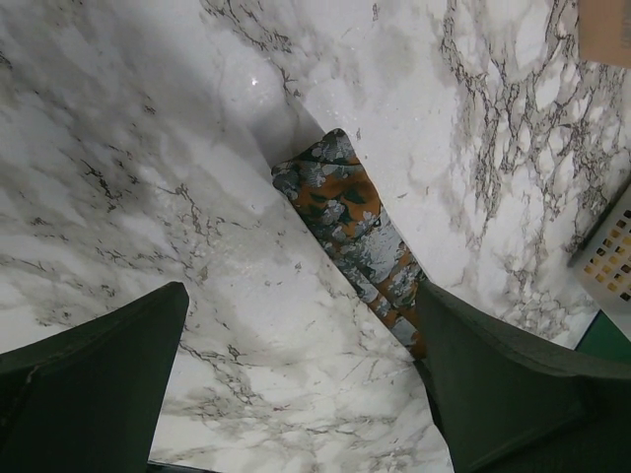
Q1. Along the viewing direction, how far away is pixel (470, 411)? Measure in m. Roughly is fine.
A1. about 0.10 metres

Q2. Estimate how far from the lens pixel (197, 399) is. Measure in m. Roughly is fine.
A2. about 0.25 metres

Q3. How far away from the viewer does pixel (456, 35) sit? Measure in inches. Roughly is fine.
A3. about 7 inches

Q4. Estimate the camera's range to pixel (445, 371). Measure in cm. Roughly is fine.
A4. about 12 centimetres

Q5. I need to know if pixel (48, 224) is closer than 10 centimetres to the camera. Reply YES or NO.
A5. NO

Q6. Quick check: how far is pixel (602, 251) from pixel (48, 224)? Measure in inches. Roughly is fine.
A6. about 17 inches

